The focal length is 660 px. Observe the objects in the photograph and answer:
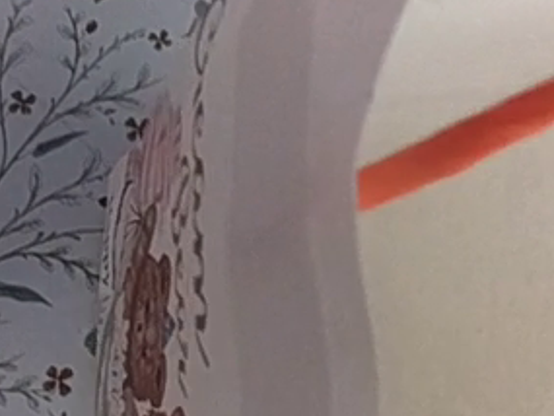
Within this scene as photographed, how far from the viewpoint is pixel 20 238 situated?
304 mm

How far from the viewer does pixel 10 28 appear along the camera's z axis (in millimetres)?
327

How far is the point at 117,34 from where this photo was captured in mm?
346

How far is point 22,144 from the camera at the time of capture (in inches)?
12.39

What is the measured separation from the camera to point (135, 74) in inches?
13.51

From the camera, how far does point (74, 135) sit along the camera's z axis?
12.78 inches

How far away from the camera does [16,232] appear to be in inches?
11.96

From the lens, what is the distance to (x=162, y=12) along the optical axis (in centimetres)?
35.7
